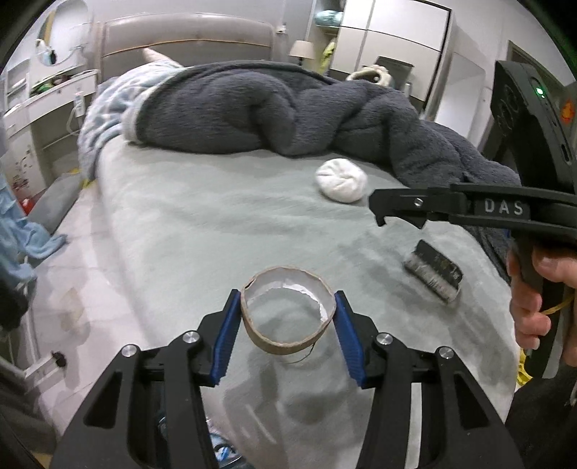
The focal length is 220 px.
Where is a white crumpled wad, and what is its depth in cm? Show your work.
Position in the image: (340, 180)
Endpoints: (320, 166), (363, 196)
Size in pixels = √((363 − 320)² + (196 − 166)²) = 52 px
Physical size ≈ 7.0 cm
Distance from the camera = focal length × physical size / size in pixels = 220 × 7.0 / 52 = 29.6 cm
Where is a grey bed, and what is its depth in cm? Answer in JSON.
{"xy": [202, 231], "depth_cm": 21.7}
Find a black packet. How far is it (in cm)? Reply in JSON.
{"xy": [433, 275], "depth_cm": 19.3}
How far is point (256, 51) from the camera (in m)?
1.43
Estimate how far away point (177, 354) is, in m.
0.06
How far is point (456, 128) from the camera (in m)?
1.62
